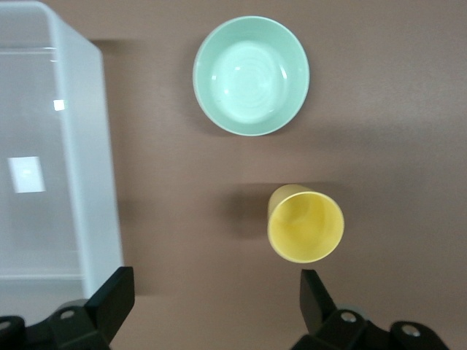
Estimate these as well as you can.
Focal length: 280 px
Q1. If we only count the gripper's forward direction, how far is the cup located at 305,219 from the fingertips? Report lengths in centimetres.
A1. around 20.4 centimetres

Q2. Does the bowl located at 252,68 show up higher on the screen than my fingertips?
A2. yes

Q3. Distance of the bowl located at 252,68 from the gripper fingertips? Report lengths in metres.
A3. around 0.258 metres

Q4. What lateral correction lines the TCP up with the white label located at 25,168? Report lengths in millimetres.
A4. left by 259 millimetres

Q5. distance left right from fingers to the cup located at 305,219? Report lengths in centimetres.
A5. right by 10.0 centimetres

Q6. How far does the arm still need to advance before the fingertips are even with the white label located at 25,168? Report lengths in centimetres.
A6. around 19.9 centimetres

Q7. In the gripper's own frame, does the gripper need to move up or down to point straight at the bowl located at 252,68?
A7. up

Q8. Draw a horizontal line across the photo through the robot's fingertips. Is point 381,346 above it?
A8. no

